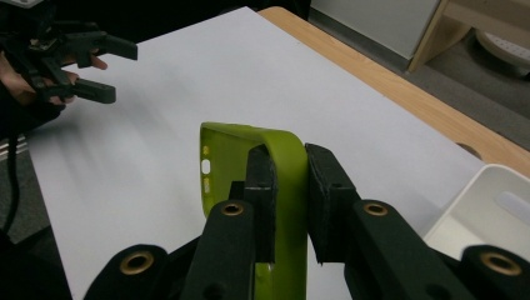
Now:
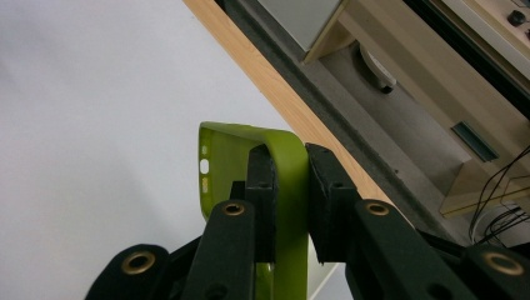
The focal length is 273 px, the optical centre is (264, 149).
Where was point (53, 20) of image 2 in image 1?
[190, 75]
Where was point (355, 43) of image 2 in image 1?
[470, 33]
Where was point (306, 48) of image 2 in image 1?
[409, 55]
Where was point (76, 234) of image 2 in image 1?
hidden
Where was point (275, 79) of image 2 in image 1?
[396, 81]
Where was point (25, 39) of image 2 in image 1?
[174, 94]
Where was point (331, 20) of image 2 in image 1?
[435, 17]
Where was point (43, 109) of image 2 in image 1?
[192, 145]
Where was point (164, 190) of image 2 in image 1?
hidden
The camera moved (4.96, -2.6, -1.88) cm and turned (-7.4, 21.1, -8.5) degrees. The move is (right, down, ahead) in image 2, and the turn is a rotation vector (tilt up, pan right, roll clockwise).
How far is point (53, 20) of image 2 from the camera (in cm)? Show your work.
Same point in image 1: (190, 75)
Lens distortion: small
With the camera's turn undone = (190, 75) rotated by (7.4, -21.1, 8.5) degrees = (75, -5)
Parallax in y = -5 − 20 = -25 px
Pixels from centre = -5 − 149 = -154 px
Depth = (focal length × move down − pixels from centre × move ahead) ÷ parallax = (273 × (-2.6) − (-154) × (-1.88)) ÷ (-25) = (-709.8 − 289.52) ÷ (-25) = -999.32 ÷ (-25) = 40.0 cm
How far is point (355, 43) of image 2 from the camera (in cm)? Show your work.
Same point in image 1: (470, 33)
Lens distortion: small
With the camera's turn undone = (470, 33) rotated by (7.4, -21.1, 8.5) degrees = (363, 36)
Parallax in x = 363 − 355 = 8 px, too small to triangulate
Depth ≈ 206.7 cm
